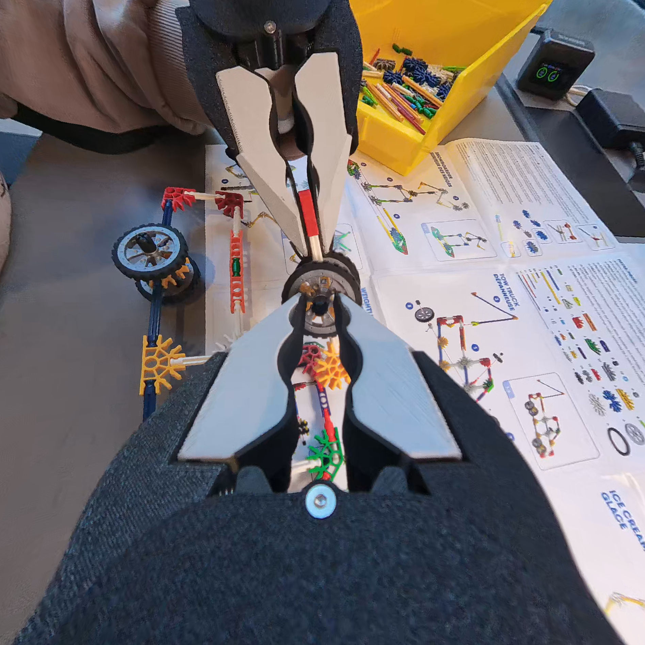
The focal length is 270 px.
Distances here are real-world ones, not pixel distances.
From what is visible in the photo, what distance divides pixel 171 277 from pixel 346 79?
0.162 metres

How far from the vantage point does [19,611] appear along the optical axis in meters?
0.138

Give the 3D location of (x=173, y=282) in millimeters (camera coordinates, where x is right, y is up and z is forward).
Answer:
(-107, 28, 197)

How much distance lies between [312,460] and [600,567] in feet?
0.642

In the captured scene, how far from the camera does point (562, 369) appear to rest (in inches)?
9.07

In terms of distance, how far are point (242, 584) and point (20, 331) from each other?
0.849ft

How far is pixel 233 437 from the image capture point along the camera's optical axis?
0.219 feet

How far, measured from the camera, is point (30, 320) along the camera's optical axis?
0.202 m

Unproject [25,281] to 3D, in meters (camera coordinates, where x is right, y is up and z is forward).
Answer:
(-0.230, 0.031, 0.213)

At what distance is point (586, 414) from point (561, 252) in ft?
0.558

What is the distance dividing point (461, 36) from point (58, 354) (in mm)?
613

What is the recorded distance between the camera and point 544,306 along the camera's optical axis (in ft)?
0.851

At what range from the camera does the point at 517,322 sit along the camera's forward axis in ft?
0.811

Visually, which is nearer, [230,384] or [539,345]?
[230,384]

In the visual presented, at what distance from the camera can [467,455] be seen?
0.208ft

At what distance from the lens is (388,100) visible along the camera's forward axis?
0.371 m

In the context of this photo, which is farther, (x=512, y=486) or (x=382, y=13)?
(x=382, y=13)

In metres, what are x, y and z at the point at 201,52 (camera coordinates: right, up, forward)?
(-0.061, 0.136, 0.140)

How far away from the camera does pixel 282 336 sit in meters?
0.101

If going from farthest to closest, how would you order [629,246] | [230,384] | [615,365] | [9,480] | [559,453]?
[629,246] → [615,365] → [559,453] → [9,480] → [230,384]

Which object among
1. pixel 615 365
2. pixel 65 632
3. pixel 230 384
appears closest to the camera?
pixel 65 632

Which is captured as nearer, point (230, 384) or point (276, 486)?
point (230, 384)

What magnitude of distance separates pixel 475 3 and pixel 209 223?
0.468m
